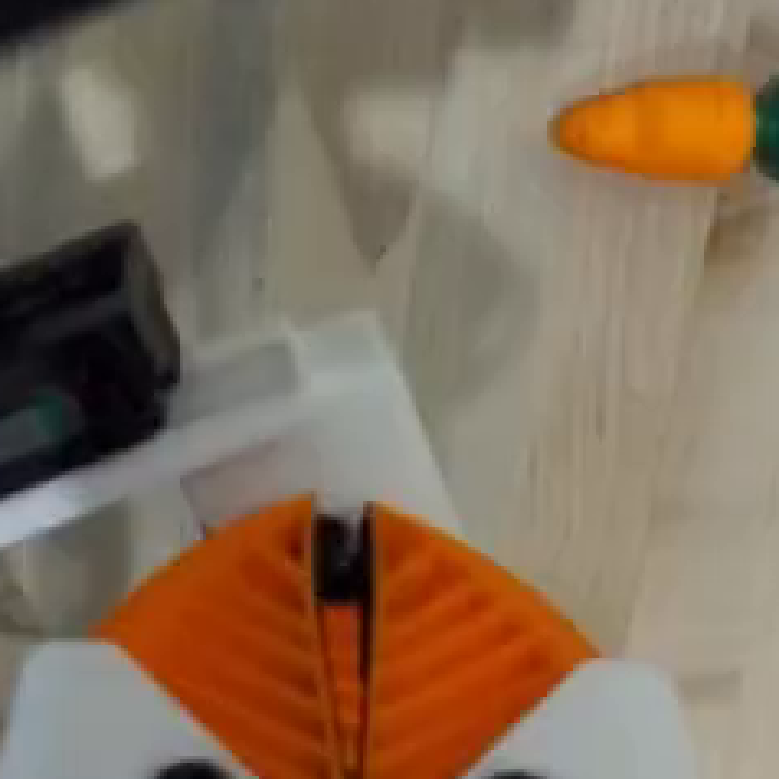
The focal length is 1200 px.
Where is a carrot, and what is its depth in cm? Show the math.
Position in the image: (679, 129)
Edges: (695, 80), (695, 181)
Size in pixels = 181 - 80 = 101 px
Real size ≈ 2.7 cm
Depth = focal length · real size / size in pixels = 1200 · 2.7 / 101 = 32.1 cm
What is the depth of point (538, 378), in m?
0.384
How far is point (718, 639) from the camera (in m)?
0.428
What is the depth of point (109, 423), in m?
0.175
